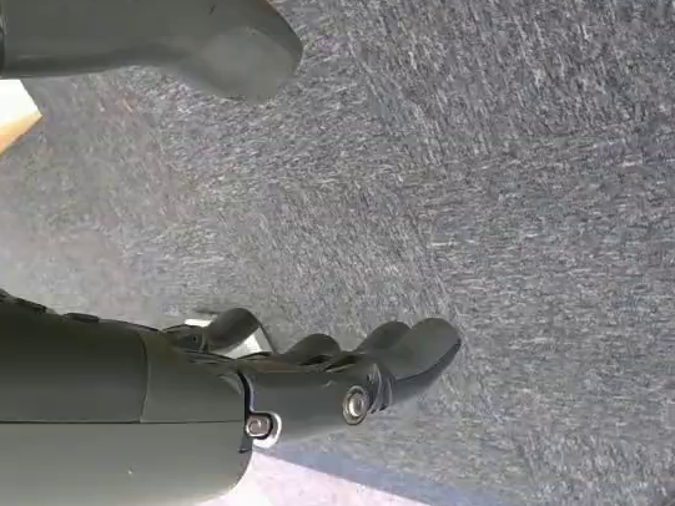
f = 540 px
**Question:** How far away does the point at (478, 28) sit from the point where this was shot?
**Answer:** Somewhere near 25.2 in.

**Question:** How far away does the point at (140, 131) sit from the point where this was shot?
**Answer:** Somewhere near 45.3 in.

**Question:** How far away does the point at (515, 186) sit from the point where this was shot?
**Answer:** Somewhere near 28.6 in.

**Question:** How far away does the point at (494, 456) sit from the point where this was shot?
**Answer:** Somewhere near 42.6 in.

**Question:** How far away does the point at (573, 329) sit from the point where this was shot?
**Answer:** Somewhere near 31.7 in.

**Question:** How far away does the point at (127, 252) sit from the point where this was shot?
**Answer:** Somewhere near 60.4 in.

